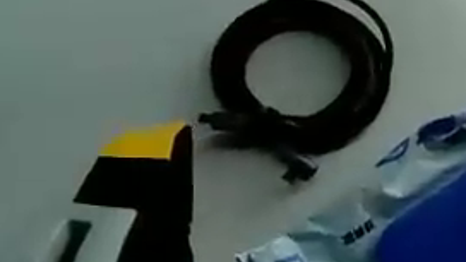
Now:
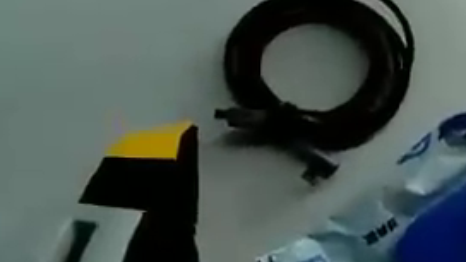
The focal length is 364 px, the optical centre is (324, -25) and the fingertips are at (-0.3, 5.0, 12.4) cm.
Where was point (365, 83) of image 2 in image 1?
[345, 88]
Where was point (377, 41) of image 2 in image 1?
[359, 48]
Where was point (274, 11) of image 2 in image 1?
[261, 18]
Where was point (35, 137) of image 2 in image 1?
[31, 141]
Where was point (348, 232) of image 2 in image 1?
[327, 232]
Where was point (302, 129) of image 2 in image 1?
[284, 133]
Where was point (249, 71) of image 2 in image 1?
[234, 77]
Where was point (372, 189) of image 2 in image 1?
[352, 191]
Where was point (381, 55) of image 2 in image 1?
[362, 61]
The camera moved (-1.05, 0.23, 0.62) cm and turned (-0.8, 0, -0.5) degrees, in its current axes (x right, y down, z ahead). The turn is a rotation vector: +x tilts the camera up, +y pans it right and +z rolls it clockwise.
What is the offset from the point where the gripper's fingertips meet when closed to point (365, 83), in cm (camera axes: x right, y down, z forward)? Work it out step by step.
Same point in image 1: (345, 88)
Lens distortion: small
Without the rotation = (345, 88) rotated by (0.8, 0, 0.5) degrees = (344, 83)
Disparity in x = 344 − 365 = -21 px
Pixels from centre = 344 − 324 = 20 px
Depth = (focal length × move right − pixels from centre × move ahead) / disparity = (364 × (-1.05) − 20 × 0.62) / (-21) = (-382.2 − 12.4) / (-21) = -394.6 / (-21) = 18.8 cm
Right of the camera = (x − centre x) × depth / focal length = (365 − 324) × 18.8 / 364 = 2.1 cm
Down from the camera = (y − centre y) × depth / focal length = (83 − (-25)) × 18.8 / 364 = 5.6 cm
Offset = (right, down, depth) − fingertips = (2.1, 5.6, 18.8) − (-0.3, 5.0, 12.4) = (2.4, 0.6, 6.4) cm
If I closed now, would that point be between the fingertips? no
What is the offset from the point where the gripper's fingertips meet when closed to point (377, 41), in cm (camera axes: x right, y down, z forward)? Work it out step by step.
Same point in image 1: (359, 48)
Lens distortion: small
Without the rotation = (359, 48) rotated by (0.8, 0, 0.5) degrees = (358, 43)
Disparity in x = 358 − 377 = -19 px
Pixels from centre = 358 − 324 = 34 px
Depth = (focal length × move right − pixels from centre × move ahead) / disparity = (364 × (-1.05) − 34 × 0.62) / (-19) = (-382.2 − 21.08) / (-19) = -403.28 / (-19) = 21.2 cm
Right of the camera = (x − centre x) × depth / focal length = (377 − 324) × 21.2 / 364 = 3.1 cm
Down from the camera = (y − centre y) × depth / focal length = (41 − (-25)) × 21.2 / 364 = 3.8 cm
Offset = (right, down, depth) − fingertips = (3.1, 3.8, 21.2) − (-0.3, 5.0, 12.4) = (3.4, -1.2, 8.8) cm
If I closed now, would that point be between the fingertips? no
